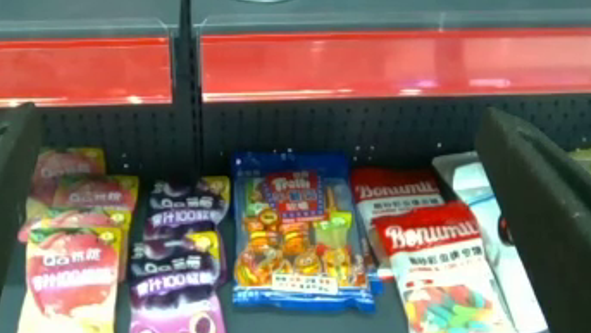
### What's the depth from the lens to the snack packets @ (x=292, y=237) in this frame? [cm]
About 69.5 cm.

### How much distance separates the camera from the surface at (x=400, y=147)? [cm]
It's about 83.6 cm away.

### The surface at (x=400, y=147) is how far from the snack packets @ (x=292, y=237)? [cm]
Roughly 23.8 cm.

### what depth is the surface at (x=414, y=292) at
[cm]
It's 67.7 cm away.

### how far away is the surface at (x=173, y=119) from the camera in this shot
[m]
0.731 m from the camera.

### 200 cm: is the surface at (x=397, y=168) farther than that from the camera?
No

